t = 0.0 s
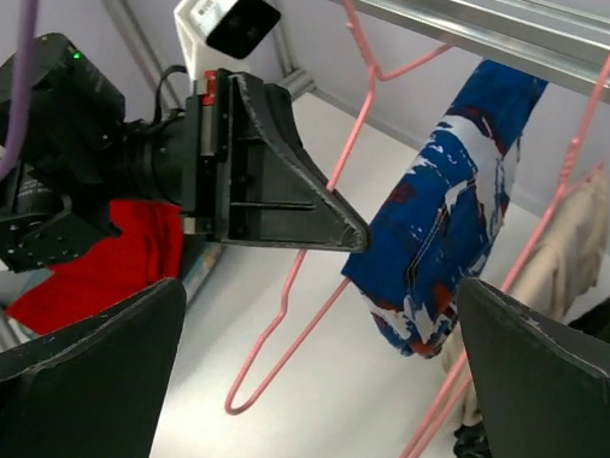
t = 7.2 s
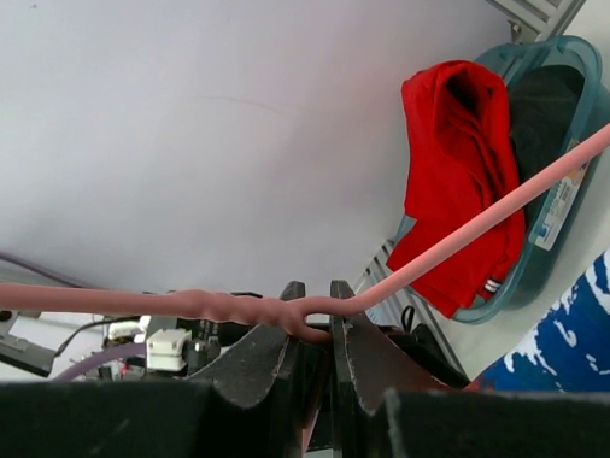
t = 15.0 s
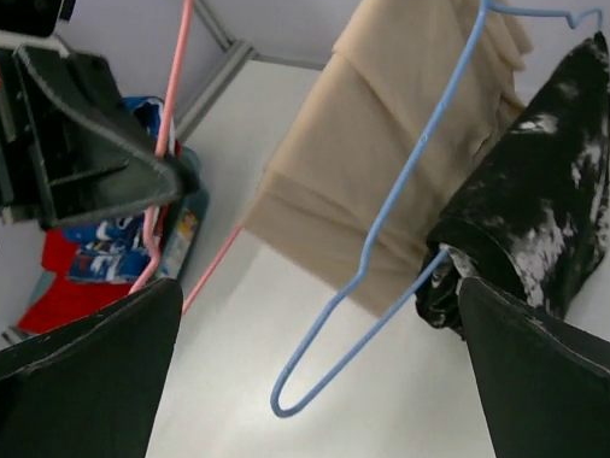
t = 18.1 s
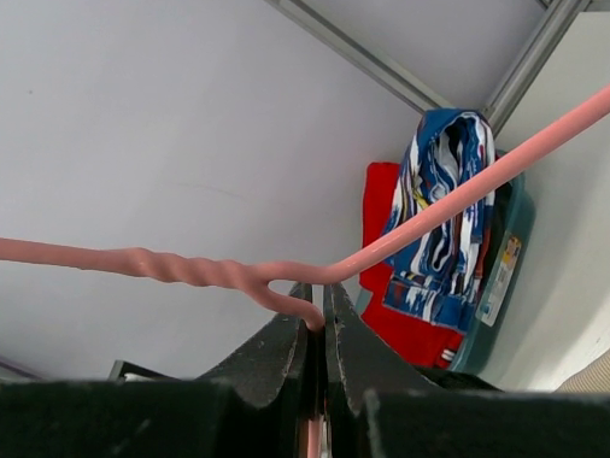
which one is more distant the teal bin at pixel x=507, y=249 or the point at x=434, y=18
point at x=434, y=18
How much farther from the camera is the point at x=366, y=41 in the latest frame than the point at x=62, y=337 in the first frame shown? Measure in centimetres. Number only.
59.6
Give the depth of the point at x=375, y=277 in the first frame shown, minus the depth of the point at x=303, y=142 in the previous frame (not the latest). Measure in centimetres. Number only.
4.8
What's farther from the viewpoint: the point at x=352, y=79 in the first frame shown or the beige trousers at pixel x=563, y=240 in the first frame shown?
point at x=352, y=79 in the first frame shown
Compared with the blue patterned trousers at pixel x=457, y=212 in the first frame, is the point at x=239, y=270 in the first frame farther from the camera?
yes
